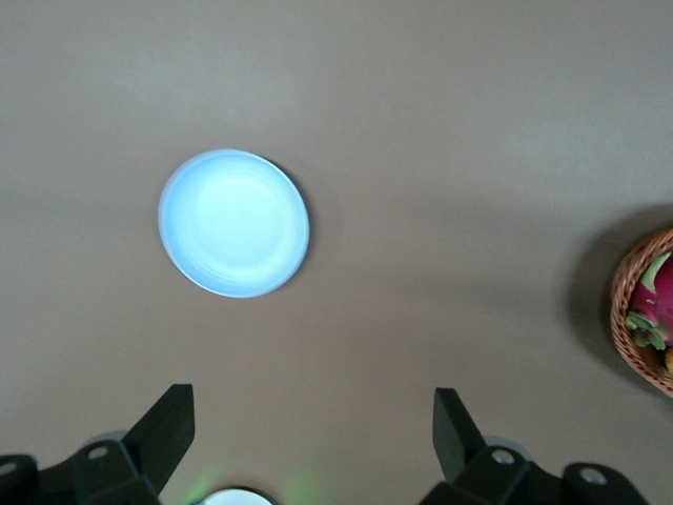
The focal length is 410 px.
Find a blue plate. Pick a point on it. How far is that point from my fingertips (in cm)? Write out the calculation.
Where the fingertips would meet: at (314, 411), depth ≈ 16.4 cm
Blue plate: at (232, 213), depth ≈ 56.2 cm
Ahead = object depth − fingertip depth = 56.2 − 16.4 = 39.8 cm
Right of the fingertips ≈ -13.7 cm
Down from the fingertips ≈ -12.3 cm
Total distance = √(ahead² + right² + down²) = √(39.8² + (-13.7)² + (-12.3)²) = 43.9 cm
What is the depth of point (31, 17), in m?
0.512
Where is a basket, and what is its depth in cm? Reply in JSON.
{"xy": [646, 360], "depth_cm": 53.7}
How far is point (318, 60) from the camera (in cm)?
51.2
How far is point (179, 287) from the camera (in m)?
0.599
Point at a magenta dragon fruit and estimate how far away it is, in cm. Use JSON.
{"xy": [650, 309], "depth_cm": 49.4}
